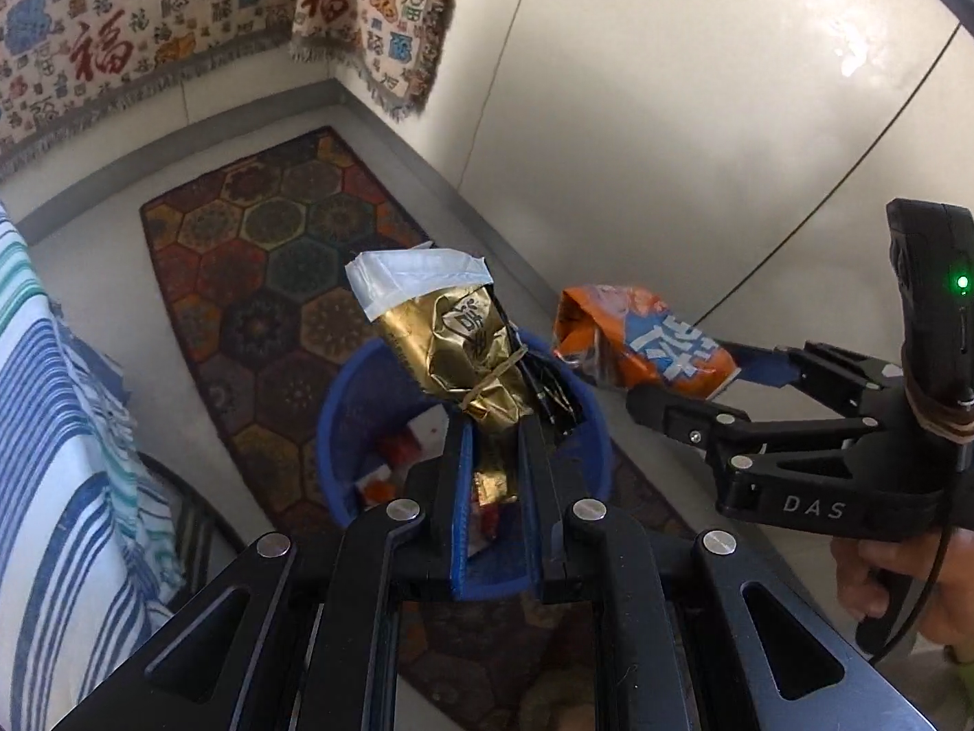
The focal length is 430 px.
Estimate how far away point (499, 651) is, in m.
0.468
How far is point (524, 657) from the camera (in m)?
0.468
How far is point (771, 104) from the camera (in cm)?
28.5
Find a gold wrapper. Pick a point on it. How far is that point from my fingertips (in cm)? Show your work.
Where the fingertips would meet: at (488, 436), depth ~ 13.1 cm
Gold wrapper: at (451, 337), depth ~ 12.0 cm
Ahead = object depth - fingertip depth = 12.0 - 13.1 = -1.1 cm
Right of the fingertips ~ -1.0 cm
Down from the fingertips ~ -3.1 cm
Distance = sqrt(ahead**2 + right**2 + down**2) = sqrt((-1.1)**2 + (-1.0)**2 + (-3.1)**2) = 3.4 cm
